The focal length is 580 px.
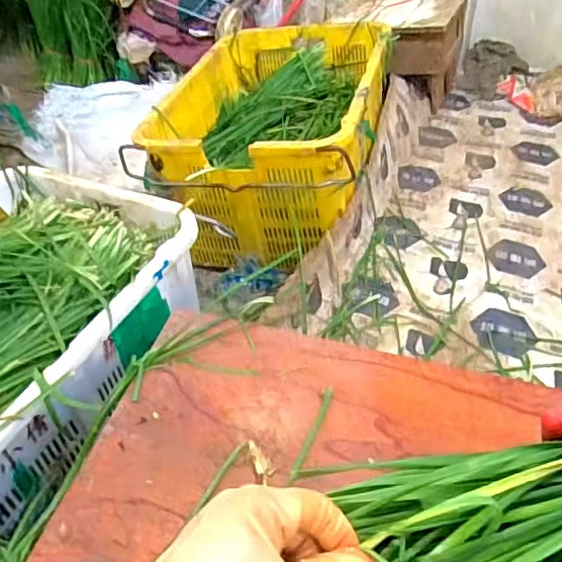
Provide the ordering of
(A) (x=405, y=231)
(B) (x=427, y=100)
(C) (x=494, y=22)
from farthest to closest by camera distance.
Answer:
(C) (x=494, y=22)
(B) (x=427, y=100)
(A) (x=405, y=231)

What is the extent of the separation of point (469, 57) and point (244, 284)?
143.0cm

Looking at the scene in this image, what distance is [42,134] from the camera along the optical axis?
1887mm

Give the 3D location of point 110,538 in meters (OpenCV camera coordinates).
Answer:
(-0.165, 0.249, 0.560)

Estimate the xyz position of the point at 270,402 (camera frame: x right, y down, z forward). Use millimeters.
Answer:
(-12, 143, 678)

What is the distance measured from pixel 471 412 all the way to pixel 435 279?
2.346 feet

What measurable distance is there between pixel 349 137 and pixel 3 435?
79.5 cm

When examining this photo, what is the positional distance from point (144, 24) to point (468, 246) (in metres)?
1.357

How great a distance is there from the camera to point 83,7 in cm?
198.0

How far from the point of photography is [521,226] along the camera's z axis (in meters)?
1.519

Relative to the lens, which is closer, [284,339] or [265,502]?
[265,502]

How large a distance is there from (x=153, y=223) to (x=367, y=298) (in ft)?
1.704

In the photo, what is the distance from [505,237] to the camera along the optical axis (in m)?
1.496

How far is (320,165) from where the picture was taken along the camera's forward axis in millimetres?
1152

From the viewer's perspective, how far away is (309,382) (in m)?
0.695

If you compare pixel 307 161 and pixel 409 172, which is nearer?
pixel 307 161

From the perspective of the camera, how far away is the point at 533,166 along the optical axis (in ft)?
5.695

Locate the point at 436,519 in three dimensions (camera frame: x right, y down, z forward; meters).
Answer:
(0.083, 0.128, 0.311)

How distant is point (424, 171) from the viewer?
1712 millimetres

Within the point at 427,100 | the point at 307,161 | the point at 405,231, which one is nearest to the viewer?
the point at 307,161

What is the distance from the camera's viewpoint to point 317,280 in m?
1.223

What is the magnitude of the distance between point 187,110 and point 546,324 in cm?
102.5

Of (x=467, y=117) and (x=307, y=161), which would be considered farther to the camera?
(x=467, y=117)
